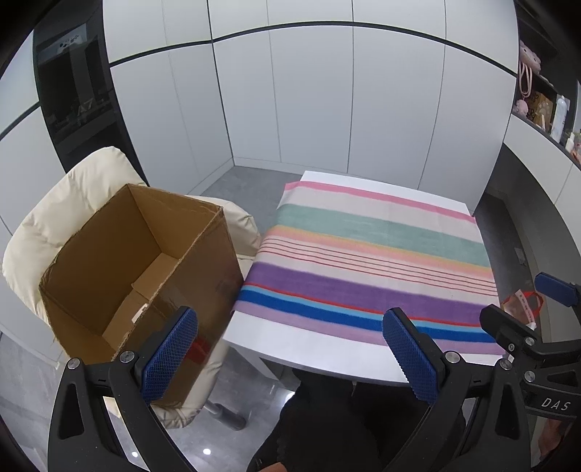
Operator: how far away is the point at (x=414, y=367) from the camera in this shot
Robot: 6.9 cm.
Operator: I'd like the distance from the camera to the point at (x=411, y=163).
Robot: 109.2 cm.
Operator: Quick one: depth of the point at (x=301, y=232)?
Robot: 49.0 cm.
